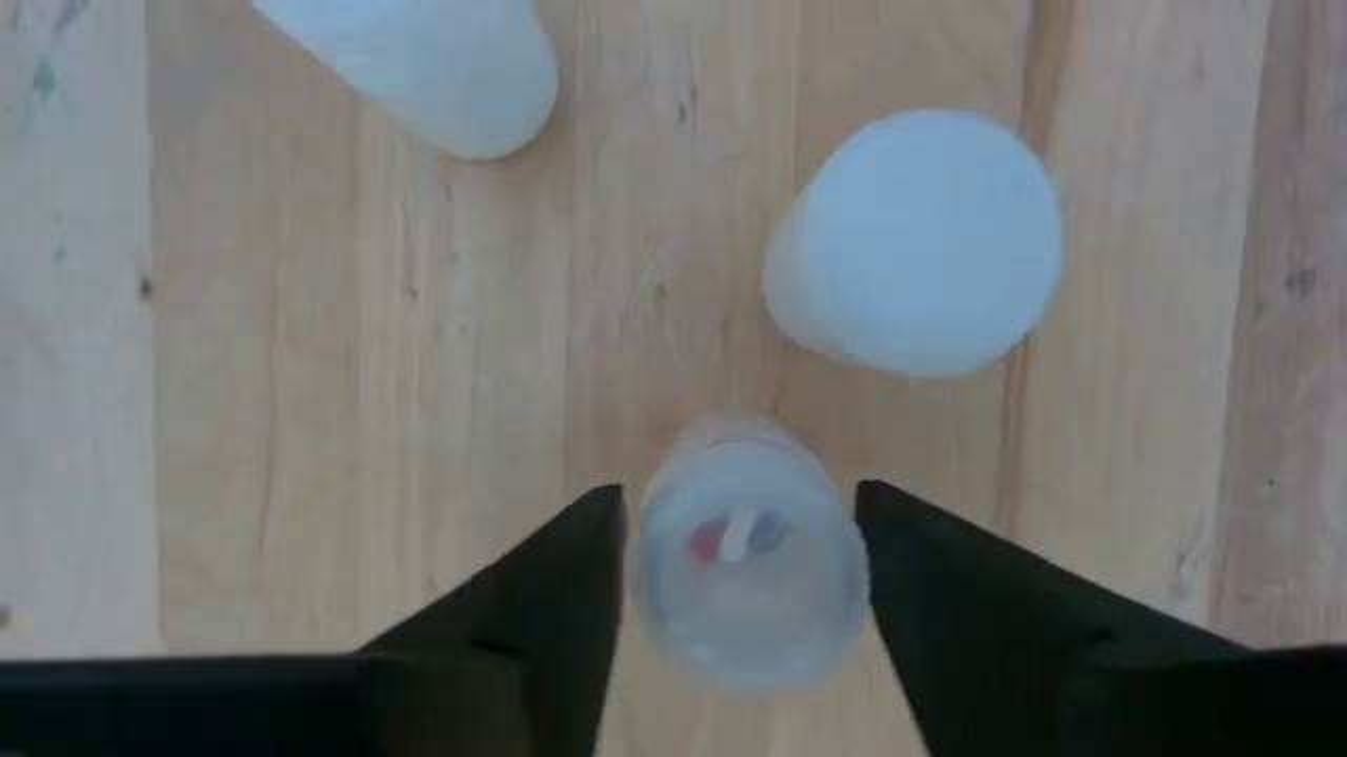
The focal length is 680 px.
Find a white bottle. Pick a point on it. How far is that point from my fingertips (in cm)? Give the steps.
Where the fingertips would meet: at (742, 505), depth ≈ 11.0 cm
White bottle: at (914, 255), depth ≈ 8.1 cm
Forward = object depth - fingertip depth = 8.1 - 11.0 = -2.9 cm
Right of the fingertips ≈ 1.8 cm
Down from the fingertips ≈ -3.5 cm
Total distance = sqrt(forward^2 + right^2 + down^2) = sqrt((-2.9)^2 + 1.8^2 + (-3.5)^2) = 4.9 cm
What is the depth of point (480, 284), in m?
0.146
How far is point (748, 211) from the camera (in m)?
0.143
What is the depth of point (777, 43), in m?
0.140
